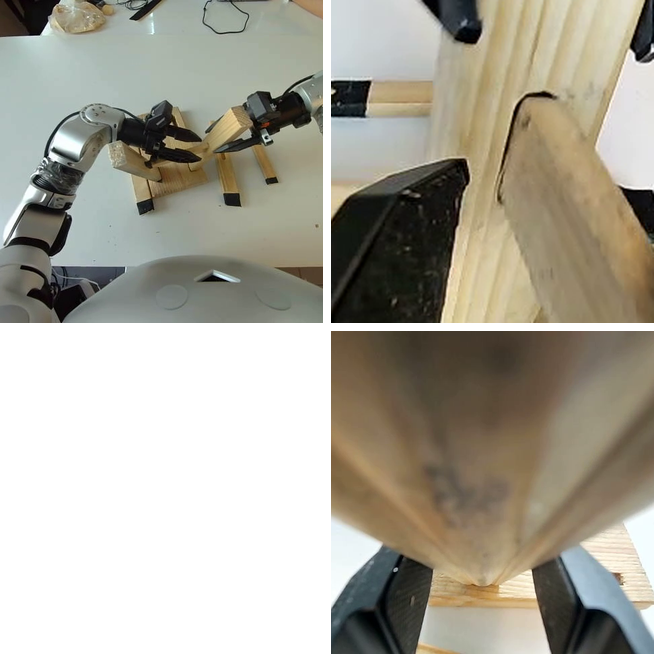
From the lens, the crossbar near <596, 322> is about 8.4cm away.
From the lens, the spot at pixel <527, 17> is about 10.0cm away.
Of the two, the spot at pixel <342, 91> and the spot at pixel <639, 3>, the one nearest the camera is the spot at pixel <639, 3>.
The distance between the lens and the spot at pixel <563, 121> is 10.1cm.
